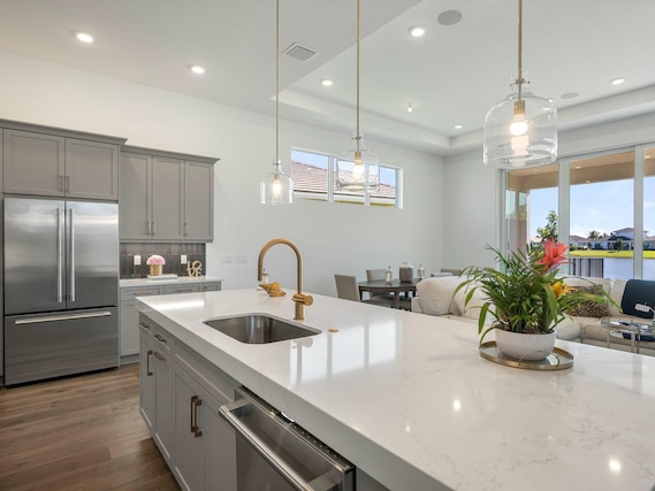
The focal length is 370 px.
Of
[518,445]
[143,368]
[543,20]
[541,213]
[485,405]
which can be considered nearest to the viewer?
[518,445]

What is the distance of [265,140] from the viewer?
536 centimetres

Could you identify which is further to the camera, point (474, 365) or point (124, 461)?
point (124, 461)

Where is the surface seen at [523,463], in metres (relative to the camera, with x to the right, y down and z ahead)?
(0.33, 0.37, 0.62)

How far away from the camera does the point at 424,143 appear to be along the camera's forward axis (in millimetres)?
6850

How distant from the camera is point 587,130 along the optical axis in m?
5.73

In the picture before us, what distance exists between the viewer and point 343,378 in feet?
3.39

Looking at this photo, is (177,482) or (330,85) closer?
(177,482)

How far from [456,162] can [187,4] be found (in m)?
6.10

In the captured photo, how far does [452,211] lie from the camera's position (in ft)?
25.4

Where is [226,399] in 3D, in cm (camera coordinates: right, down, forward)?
(-36, 55, 135)

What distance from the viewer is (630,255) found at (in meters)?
5.34

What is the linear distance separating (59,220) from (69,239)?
0.20 m

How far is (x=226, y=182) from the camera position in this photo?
5.04m

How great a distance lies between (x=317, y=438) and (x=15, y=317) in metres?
3.77

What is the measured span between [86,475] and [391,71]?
4632mm

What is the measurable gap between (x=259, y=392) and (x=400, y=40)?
12.4 ft

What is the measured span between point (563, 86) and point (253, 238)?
15.1ft

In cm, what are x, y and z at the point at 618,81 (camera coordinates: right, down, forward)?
(368, -208, 454)

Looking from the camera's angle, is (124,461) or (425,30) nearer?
(124,461)

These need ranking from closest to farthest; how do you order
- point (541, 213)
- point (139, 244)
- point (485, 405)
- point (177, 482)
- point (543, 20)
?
point (485, 405) < point (177, 482) < point (543, 20) < point (139, 244) < point (541, 213)

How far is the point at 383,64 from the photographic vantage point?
429 cm

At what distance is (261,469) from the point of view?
43.4 inches
